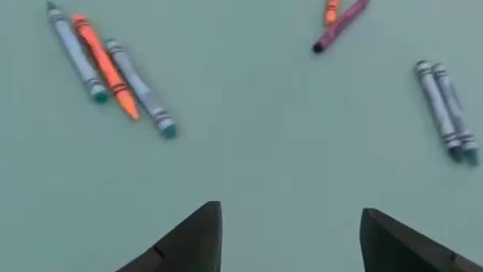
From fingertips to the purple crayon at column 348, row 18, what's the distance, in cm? 24.0 centimetres
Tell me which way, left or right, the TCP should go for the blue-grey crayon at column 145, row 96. Left
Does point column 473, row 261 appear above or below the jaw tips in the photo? Below
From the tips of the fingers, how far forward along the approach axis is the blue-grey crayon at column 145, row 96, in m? 0.130 metres
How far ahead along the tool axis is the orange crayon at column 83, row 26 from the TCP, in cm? 15.7 centimetres
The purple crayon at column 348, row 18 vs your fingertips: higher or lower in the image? Higher
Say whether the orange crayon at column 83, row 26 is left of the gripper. Yep
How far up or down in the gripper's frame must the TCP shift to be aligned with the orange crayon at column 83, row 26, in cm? 5.9 centimetres up
